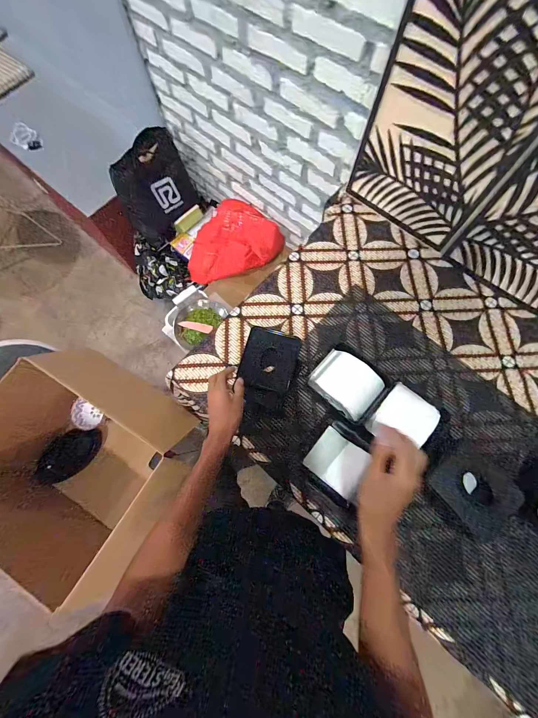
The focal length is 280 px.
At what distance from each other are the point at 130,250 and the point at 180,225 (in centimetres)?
34.2

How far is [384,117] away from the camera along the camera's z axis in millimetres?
593

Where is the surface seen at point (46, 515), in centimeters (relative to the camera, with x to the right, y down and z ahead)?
(-73.8, 51.9, 91.8)

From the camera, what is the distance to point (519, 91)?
442 millimetres

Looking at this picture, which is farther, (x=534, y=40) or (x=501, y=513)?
(x=501, y=513)

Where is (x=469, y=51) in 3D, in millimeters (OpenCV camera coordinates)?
(325, -498, 450)

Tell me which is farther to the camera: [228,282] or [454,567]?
[228,282]

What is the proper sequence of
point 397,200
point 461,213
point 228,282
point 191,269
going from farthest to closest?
point 191,269 → point 228,282 → point 397,200 → point 461,213

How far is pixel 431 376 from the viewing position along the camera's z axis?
614mm

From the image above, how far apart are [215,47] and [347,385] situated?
1.09 metres

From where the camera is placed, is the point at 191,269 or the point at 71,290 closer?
the point at 191,269

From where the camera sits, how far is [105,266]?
1748mm

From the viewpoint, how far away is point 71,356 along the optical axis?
35.71 inches

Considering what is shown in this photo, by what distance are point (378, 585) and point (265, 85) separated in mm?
1197

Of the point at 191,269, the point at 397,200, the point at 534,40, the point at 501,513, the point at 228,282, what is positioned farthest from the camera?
the point at 191,269

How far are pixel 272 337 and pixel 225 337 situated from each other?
112 millimetres

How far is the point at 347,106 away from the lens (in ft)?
2.28

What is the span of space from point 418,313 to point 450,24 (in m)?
0.48

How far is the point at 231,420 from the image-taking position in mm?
478

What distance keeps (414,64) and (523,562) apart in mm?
931

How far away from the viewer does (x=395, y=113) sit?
57.7 centimetres

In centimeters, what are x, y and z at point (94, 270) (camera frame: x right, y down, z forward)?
(-110.1, -55.5, 174.6)

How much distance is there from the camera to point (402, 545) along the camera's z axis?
0.52 meters
